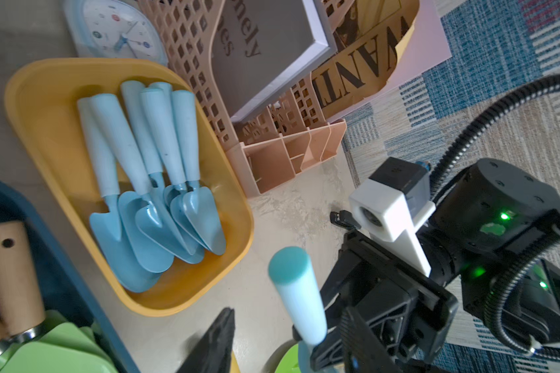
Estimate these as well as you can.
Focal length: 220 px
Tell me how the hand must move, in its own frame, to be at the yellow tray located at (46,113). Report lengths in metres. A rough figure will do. 0.23 m left, 0.06 m up and 0.16 m forward.
